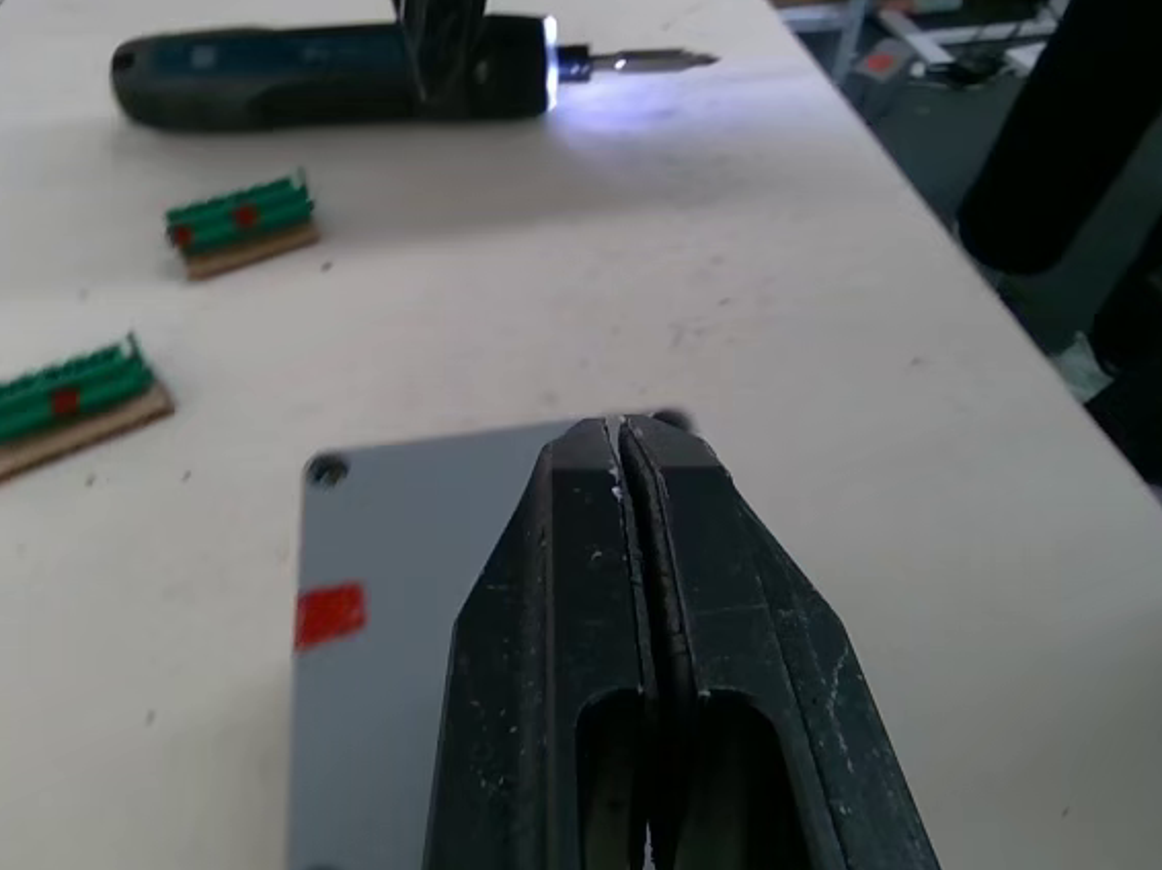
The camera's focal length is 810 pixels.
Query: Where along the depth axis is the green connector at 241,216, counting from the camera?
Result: Approx. 27.0 centimetres
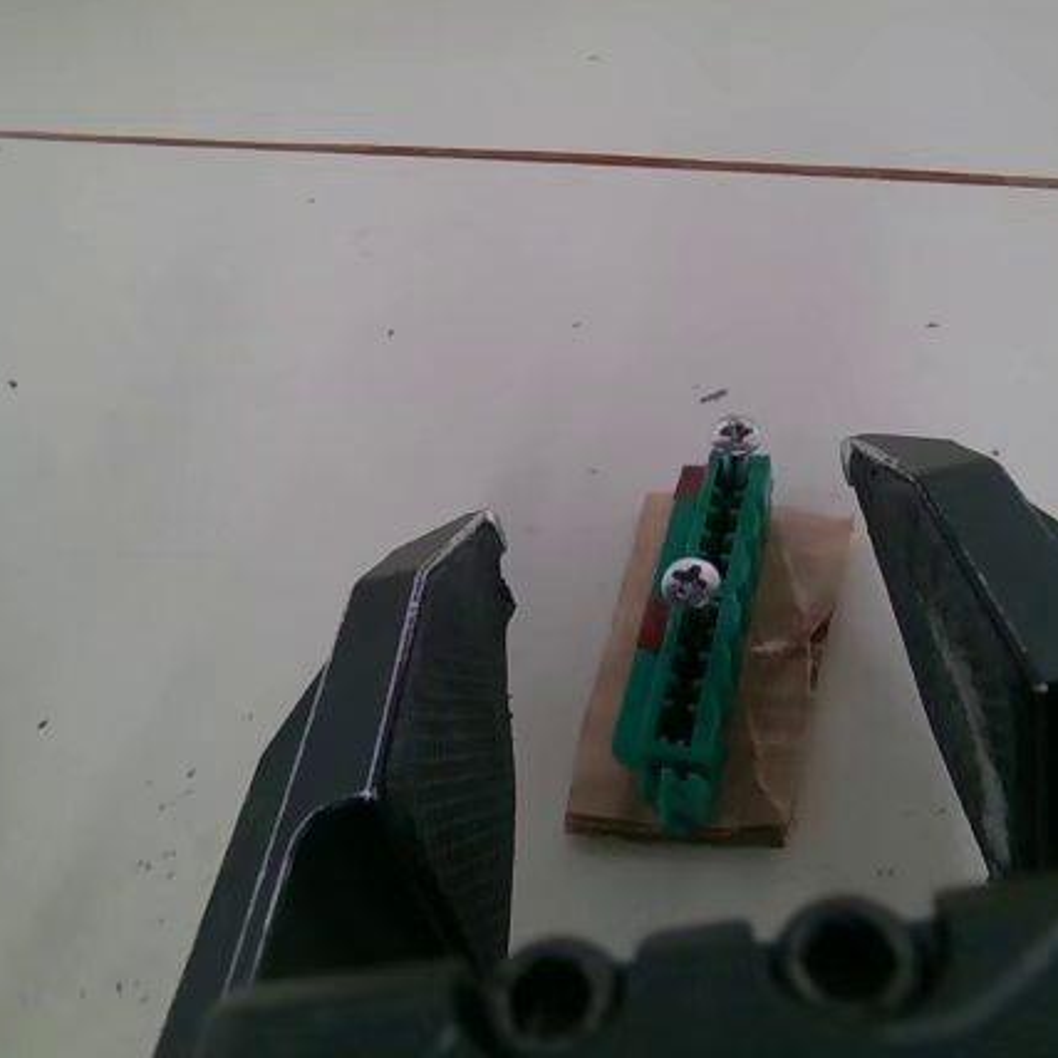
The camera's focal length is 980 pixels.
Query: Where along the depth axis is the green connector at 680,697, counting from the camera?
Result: Approx. 10.4 centimetres
